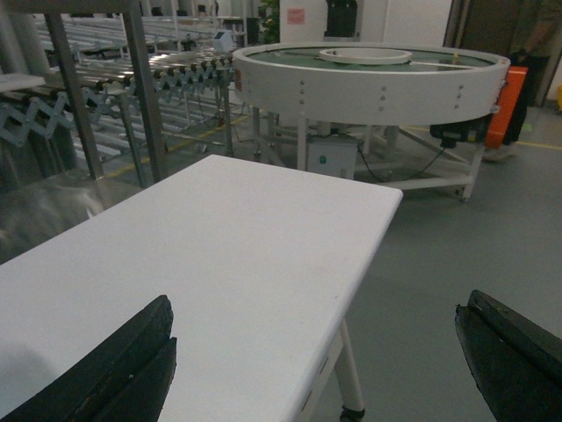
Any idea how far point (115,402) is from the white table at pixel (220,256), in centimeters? Around 48.1 cm.
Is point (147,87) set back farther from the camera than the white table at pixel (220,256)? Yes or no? Yes
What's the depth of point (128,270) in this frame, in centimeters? 52.2 cm, roughly.
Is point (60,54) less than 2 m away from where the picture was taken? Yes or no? Yes
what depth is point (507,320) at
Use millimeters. 85 mm, roughly.
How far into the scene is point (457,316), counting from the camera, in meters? Somewhere near 0.110 m.
